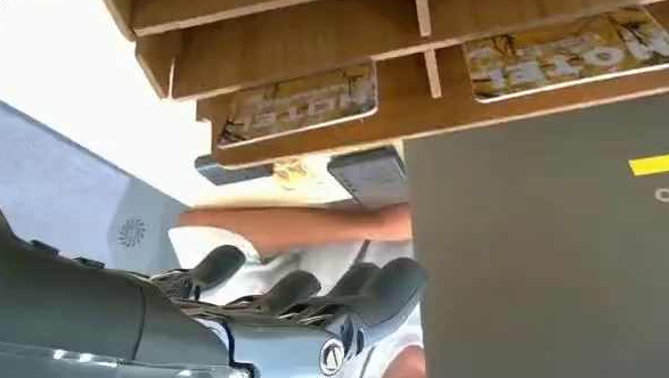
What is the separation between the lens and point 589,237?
30.4 centimetres

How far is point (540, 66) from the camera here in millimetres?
148

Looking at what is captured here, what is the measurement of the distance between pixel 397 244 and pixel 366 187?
0.128 m

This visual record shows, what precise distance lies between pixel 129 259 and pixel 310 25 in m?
1.455

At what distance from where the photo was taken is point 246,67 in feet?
0.612

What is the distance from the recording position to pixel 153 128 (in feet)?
1.462

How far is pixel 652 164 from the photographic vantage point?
320mm

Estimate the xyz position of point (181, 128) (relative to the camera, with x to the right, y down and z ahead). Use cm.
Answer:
(-14.3, -5.7, 45.0)

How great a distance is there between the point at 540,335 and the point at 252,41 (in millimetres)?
220

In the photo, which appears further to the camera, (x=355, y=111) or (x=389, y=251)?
(x=389, y=251)

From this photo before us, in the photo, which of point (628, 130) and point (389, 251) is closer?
point (628, 130)

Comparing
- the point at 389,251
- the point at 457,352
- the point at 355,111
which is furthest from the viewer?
the point at 389,251

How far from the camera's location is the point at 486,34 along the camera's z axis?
0.546 ft

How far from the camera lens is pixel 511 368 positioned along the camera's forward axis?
0.275 metres

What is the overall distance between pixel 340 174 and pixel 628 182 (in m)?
0.288

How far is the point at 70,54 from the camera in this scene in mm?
333

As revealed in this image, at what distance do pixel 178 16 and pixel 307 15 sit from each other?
0.050 m

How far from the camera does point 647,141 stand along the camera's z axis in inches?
12.95

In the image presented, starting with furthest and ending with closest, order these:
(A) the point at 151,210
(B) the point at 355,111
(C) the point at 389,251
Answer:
(A) the point at 151,210
(C) the point at 389,251
(B) the point at 355,111

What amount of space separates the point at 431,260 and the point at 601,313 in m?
0.097

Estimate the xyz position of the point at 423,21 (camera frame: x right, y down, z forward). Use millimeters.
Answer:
(29, -56, 165)

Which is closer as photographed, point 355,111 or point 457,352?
point 355,111

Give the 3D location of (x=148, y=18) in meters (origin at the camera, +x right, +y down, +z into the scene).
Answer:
(-0.066, -0.060, 0.168)
